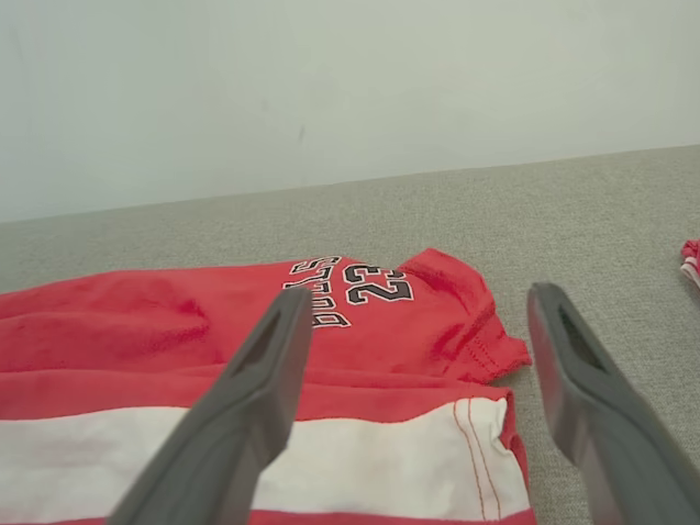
Q1. Work out how far pixel 336,125 is from the camera's viewpoint.
A1. 617mm

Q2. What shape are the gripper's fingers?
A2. They are long and narrow with rounded tips.

Q3. distance from camera to pixel 63,208?
A3. 709mm

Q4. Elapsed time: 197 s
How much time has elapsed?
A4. 197 s

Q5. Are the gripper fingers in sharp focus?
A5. No, they look blurry.

Q6. Ranking pixel 407,73 and the garment near 66,466 by distance from the camera, which comes out farther?
A6. pixel 407,73

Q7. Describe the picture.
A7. Two grey gripper fingers are over a red and white garment with black lettering, lying on a grey textured surface in front of a pale wall.

